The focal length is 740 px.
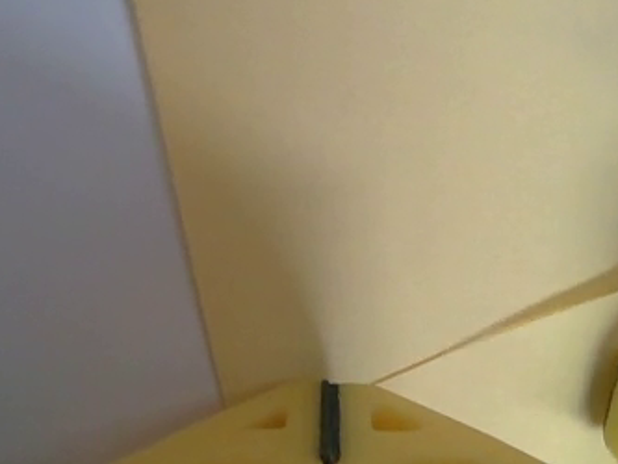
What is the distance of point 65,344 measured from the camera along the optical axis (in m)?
0.08

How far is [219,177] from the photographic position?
0.09 metres

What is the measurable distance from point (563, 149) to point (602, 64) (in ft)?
0.05

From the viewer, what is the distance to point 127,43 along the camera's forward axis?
8.1 cm

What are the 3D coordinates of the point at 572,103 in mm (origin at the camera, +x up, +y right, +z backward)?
(20, 41, -112)

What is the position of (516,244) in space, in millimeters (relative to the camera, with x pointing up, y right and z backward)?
(-2, 31, -111)

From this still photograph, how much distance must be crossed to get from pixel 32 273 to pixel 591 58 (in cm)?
8.7

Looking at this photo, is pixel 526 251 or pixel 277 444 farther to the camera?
pixel 526 251

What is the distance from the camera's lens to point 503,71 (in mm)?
105

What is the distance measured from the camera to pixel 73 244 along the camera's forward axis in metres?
0.08

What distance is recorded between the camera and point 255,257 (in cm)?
9.2

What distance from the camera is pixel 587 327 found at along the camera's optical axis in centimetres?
12.1

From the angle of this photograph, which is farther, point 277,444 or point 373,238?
point 373,238

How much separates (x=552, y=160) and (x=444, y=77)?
24 millimetres

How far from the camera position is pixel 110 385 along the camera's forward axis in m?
0.09

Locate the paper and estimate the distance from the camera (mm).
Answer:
(416, 38), 97 mm
